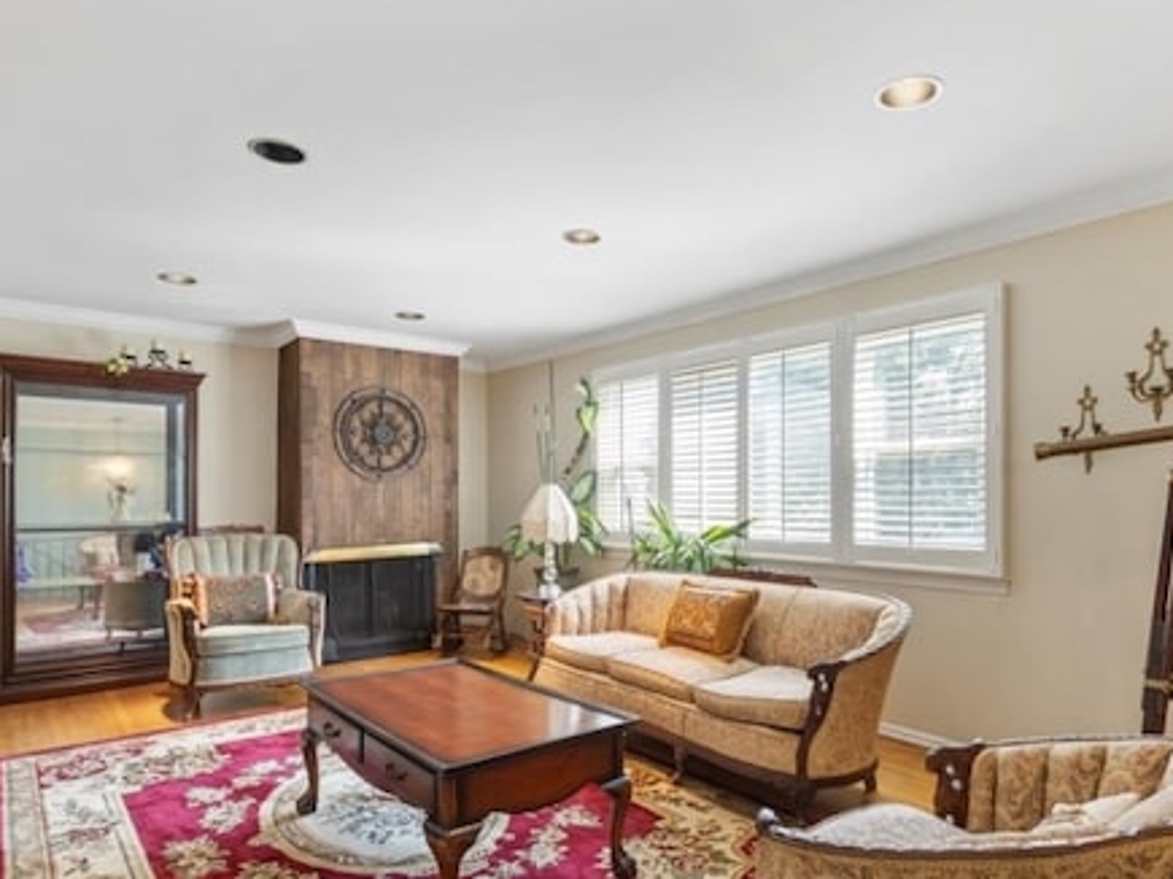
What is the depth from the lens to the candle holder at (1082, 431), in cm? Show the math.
Opposite edges: (1084, 384), (1089, 471)
Actual span parallel to the image plane ≈ 37.9 cm
Span in pixels = √((1089 - 1084)² + (471 - 384)²) = 87 px
Focal length ≈ 770 px
Depth = focal length × actual span / span in pixels = 770 × 37.9 / 87 = 335.4 cm
